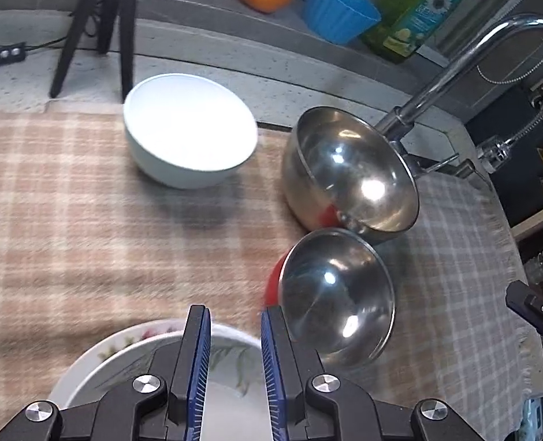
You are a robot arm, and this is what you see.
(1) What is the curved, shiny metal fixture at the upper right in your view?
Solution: A faucet
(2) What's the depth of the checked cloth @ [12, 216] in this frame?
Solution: 21.7 centimeters
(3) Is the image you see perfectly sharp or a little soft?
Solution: A little soft
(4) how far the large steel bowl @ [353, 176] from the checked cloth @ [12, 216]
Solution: 32.1 centimeters
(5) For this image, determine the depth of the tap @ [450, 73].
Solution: 34.2 centimeters
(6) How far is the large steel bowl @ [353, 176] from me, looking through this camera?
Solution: 36.6 centimeters
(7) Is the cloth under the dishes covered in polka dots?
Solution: No, the cloth has a checked pattern.
